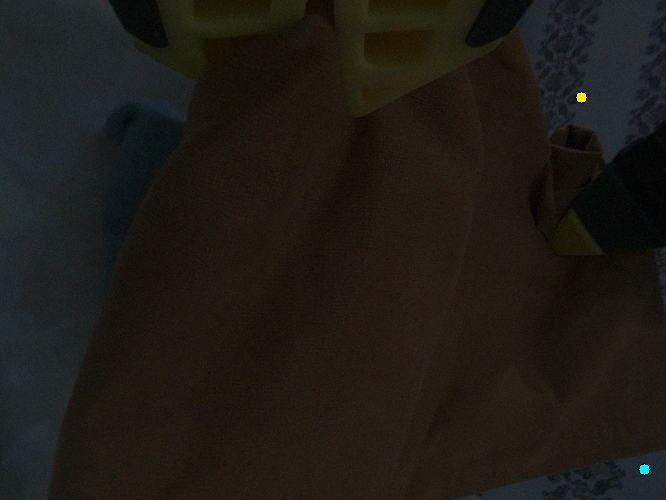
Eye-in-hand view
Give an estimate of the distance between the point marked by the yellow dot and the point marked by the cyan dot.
18 inches
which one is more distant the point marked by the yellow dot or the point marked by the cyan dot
The point marked by the yellow dot
